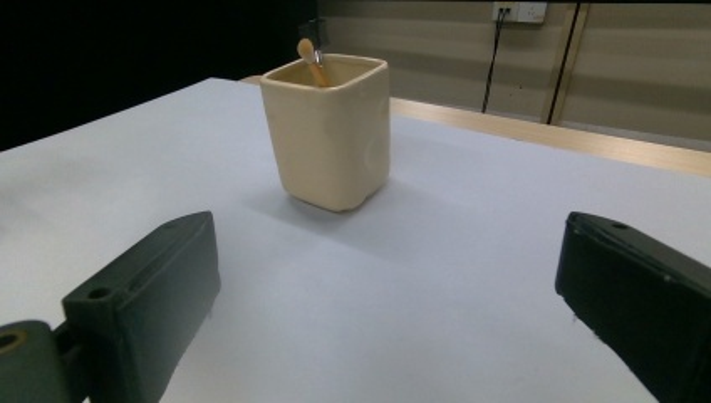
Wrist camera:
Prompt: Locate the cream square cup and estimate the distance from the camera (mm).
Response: (329, 130), 263 mm

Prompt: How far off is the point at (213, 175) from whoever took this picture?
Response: 384 mm

